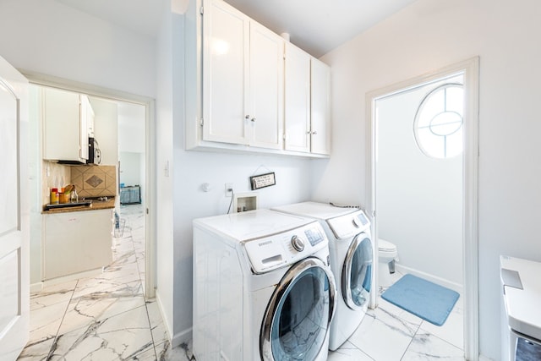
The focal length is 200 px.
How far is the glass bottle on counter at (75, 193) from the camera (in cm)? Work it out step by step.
Endpoints: (73, 184), (74, 202)
Real size ≈ 25.1 cm
Size in pixels = √((74 − 73)² + (202 − 184)²) = 18 px
Distance = focal length × real size ÷ size in pixels = 200 × 25.1 ÷ 18 = 278.9 cm
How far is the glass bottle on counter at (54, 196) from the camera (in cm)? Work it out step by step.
Endpoints: (54, 187), (54, 204)
Real size ≈ 21.0 cm
Size in pixels = 204 − 187 = 17 px
Distance = focal length × real size ÷ size in pixels = 200 × 21.0 ÷ 17 = 247.1 cm
